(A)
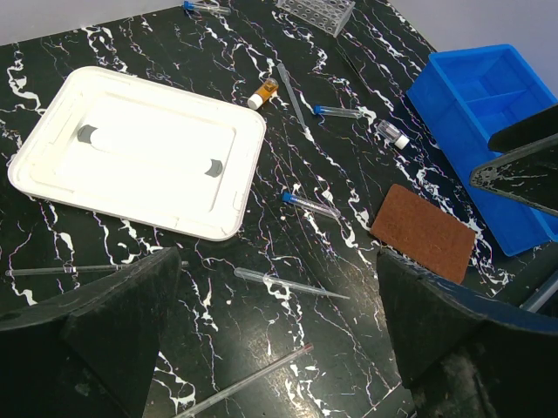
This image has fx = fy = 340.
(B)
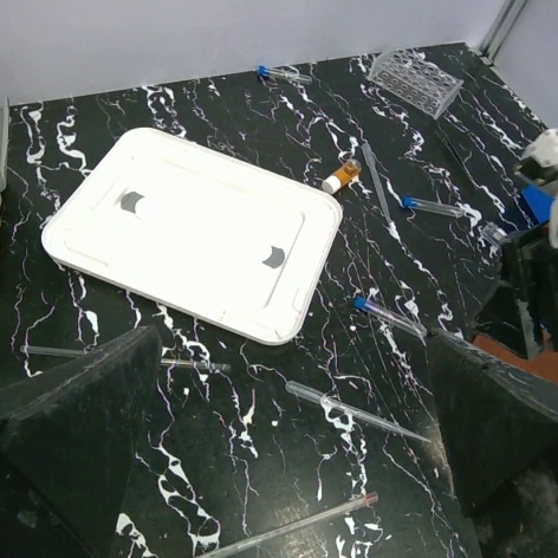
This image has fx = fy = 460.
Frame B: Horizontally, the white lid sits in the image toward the left.
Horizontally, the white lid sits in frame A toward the left.
